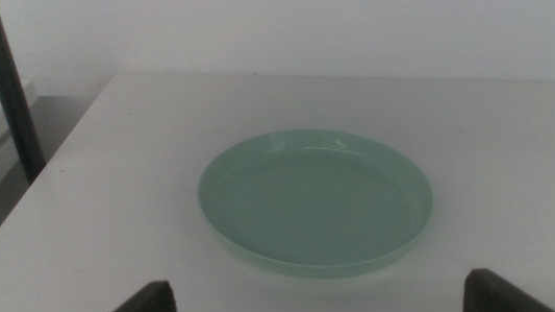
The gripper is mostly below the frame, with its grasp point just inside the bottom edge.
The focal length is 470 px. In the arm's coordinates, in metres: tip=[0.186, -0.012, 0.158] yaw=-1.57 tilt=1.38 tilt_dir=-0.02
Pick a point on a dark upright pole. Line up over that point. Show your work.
Dark upright pole: pixel (6, 89)
Spot straight below the gripper: below the image
Error right in the image ≈ -0.230 m
Error up in the image ≈ 0.269 m
Image right, in the arm's axes = (cos(yaw), sin(yaw)) = (cos(-1.57), sin(-1.57)) = (0.001, -1.000)
Image up, in the arm's axes = (-sin(yaw), cos(yaw)) = (1.000, 0.001)
Move = error right × image right + error up × image up = -0.230 × (0.001, -1.000) + 0.269 × (1.000, 0.001) = (0.269, 0.230) m
New position = tip + move = (0.186, -0.012) + (0.269, 0.230) = (0.455, 0.218) m
Distance to move = √(0.269² + 0.230²) = 0.354 m
Lined up already (within 0.02 m)? 0.354 ≥ 0.02, so no
